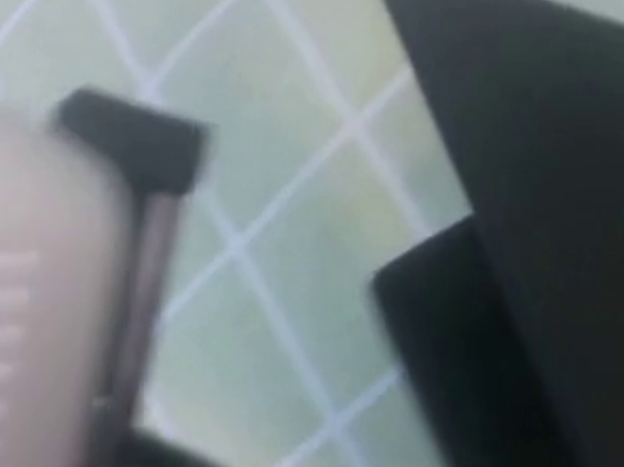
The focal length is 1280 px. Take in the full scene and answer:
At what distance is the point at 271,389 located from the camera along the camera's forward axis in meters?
0.27

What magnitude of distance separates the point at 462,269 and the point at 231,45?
0.11 meters

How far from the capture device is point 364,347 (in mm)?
259

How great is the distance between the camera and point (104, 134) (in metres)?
0.17

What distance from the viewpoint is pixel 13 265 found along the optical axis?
9.0cm

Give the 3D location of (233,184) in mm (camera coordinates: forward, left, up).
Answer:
(288, 17, 11)

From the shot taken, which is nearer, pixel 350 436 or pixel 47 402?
pixel 47 402

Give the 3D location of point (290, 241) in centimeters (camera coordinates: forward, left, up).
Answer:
(27.5, 0.5, -0.2)

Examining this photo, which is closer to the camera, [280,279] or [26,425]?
[26,425]

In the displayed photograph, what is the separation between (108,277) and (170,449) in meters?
0.09

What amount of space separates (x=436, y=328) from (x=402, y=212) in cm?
5.8

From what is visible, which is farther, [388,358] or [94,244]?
[388,358]

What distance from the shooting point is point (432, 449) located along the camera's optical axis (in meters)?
0.24

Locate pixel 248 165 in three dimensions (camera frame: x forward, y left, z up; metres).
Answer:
(0.286, 0.014, 0.015)

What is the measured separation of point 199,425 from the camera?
0.934ft

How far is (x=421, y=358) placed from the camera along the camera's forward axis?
0.671 feet

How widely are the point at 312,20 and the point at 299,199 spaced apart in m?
0.04

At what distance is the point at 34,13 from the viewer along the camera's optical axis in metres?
0.34

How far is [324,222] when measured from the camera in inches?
10.62

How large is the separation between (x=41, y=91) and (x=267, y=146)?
79mm

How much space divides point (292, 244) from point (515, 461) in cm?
9.5

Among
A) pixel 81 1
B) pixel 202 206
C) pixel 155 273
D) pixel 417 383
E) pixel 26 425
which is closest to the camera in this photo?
pixel 26 425

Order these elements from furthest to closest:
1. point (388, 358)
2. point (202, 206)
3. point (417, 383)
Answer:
point (202, 206), point (388, 358), point (417, 383)
